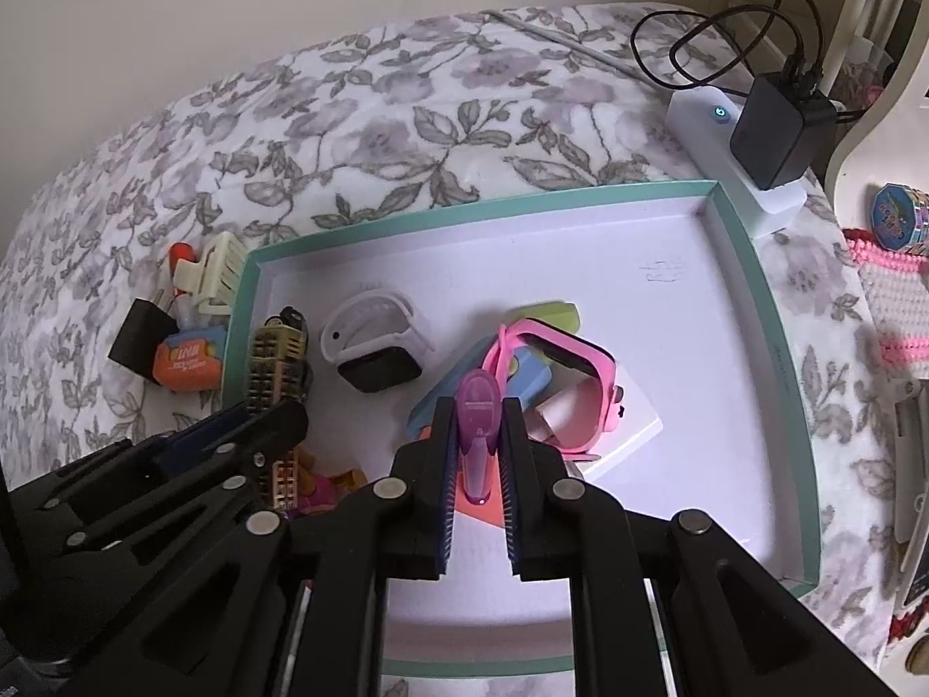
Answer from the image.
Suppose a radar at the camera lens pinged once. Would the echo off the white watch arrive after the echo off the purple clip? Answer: yes
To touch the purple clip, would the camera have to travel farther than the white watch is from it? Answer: no
